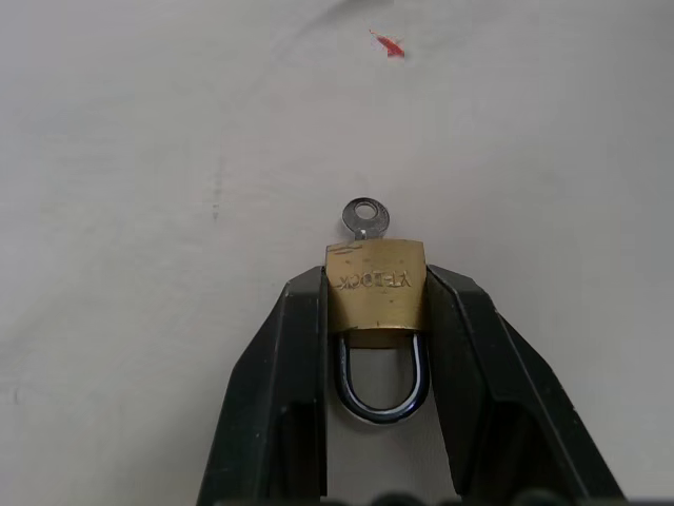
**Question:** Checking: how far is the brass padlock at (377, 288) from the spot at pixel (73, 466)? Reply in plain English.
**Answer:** The 3D distance between the brass padlock at (377, 288) and the spot at pixel (73, 466) comes to 6.9 cm.

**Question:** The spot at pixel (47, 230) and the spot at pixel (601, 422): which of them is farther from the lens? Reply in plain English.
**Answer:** Of the spot at pixel (47, 230) and the spot at pixel (601, 422), the one farther from the camera is the spot at pixel (47, 230).

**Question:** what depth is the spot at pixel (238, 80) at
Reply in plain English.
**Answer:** The scene depth at the spot at pixel (238, 80) is 13.8 cm.

